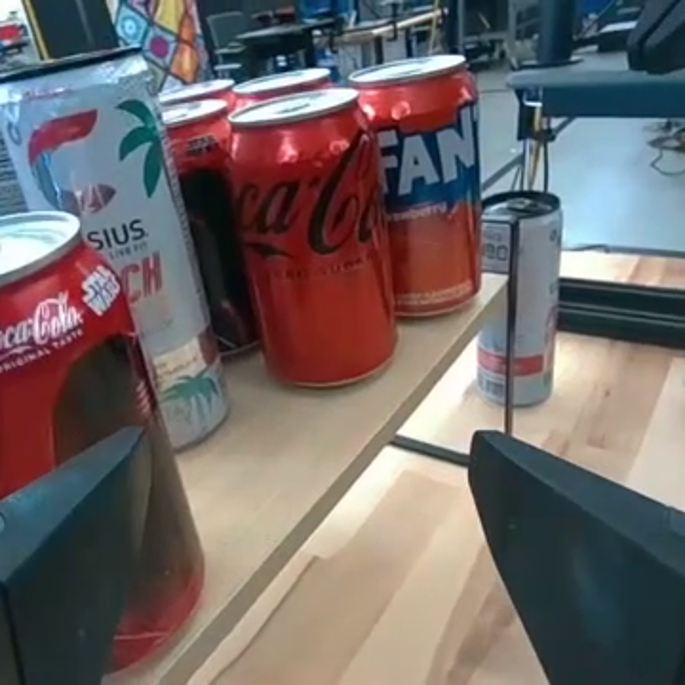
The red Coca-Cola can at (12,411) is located 0.065m from the end effector's fingertips.
